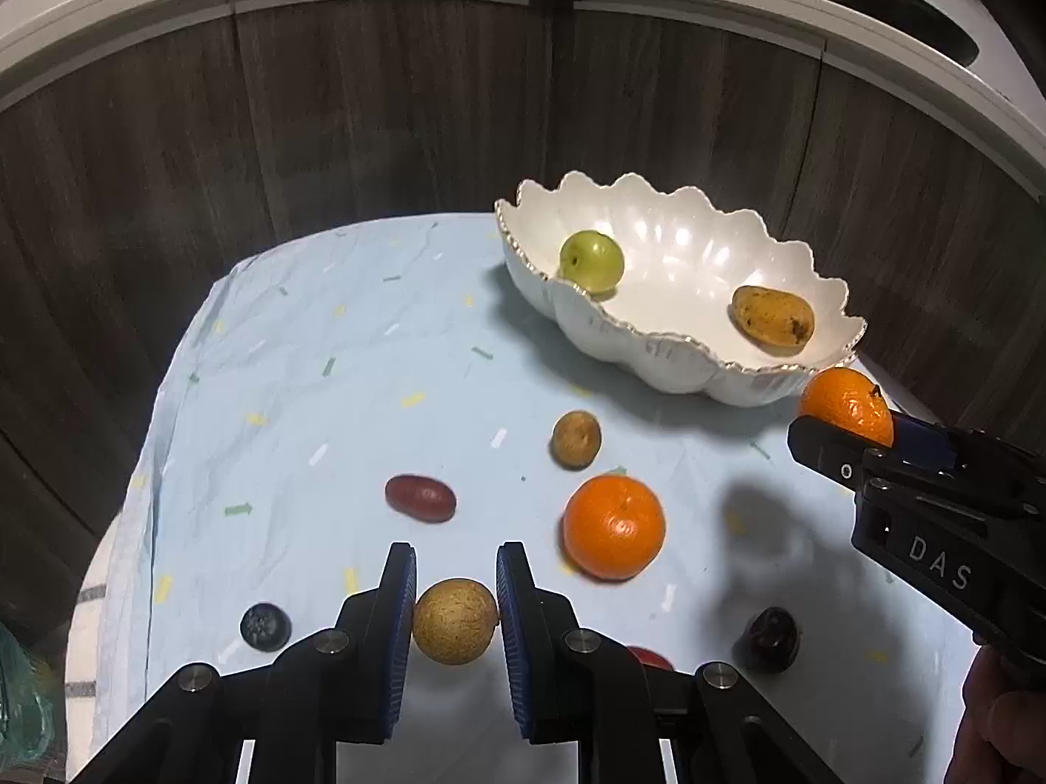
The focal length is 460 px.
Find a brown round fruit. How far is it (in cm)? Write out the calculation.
Location: (576, 438)
Opposite edges: (569, 470), (583, 410)
Apparent span = sqrt((583 - 569)**2 + (470 - 410)**2) = 62 px
True span ~ 3.1 cm
Distance = focal length * true span / apparent span = 460 * 3.1 / 62 = 23.0 cm
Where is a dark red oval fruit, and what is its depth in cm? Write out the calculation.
Location: (420, 497)
Opposite edges: (385, 486), (455, 509)
Apparent span = sqrt((455 - 385)**2 + (509 - 486)**2) = 74 px
True span ~ 3.4 cm
Distance = focal length * true span / apparent span = 460 * 3.4 / 74 = 21.1 cm
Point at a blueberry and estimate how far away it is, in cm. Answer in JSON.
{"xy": [266, 625], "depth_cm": 16.3}
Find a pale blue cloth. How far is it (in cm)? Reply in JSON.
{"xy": [312, 381], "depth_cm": 27.1}
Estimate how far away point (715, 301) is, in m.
0.33
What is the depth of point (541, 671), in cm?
7.5
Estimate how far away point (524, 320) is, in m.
0.31
